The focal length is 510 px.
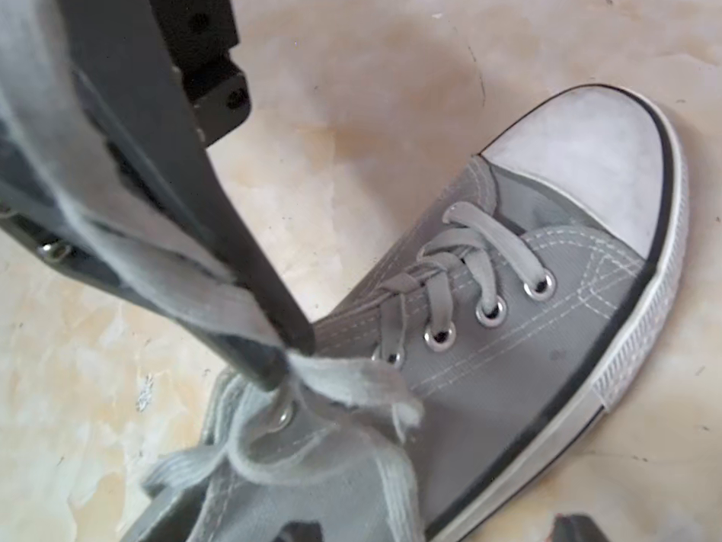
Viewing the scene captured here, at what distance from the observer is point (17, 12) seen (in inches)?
2.71

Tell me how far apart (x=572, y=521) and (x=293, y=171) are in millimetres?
231

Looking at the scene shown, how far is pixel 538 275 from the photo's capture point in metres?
0.147

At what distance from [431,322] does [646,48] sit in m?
0.173

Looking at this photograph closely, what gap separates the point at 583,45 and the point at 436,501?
0.697ft

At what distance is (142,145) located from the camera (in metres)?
0.102

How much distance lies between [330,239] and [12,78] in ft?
0.602

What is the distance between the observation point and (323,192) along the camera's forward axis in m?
0.270

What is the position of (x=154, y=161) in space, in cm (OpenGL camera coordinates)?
(-3.8, 1.9, -10.3)

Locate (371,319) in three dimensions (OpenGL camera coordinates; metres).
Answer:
(0.004, -0.013, -0.152)

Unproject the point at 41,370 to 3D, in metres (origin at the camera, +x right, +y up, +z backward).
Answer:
(-0.166, -0.049, -0.297)

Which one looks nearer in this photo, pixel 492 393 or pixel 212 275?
pixel 212 275

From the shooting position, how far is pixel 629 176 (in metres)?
0.153

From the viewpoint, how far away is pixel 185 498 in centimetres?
14.8

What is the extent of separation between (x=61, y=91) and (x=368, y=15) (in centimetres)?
29.6

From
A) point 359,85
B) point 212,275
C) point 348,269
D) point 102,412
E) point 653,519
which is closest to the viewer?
point 212,275

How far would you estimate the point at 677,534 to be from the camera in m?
0.135

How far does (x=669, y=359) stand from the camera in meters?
0.156

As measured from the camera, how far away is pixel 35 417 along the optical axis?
0.916 ft

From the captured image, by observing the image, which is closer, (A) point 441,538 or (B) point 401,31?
(A) point 441,538

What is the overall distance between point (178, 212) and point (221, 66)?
0.237ft

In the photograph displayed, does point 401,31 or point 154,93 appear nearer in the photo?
point 154,93

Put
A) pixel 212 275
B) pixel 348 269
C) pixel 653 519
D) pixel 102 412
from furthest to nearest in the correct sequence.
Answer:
1. pixel 102 412
2. pixel 348 269
3. pixel 653 519
4. pixel 212 275
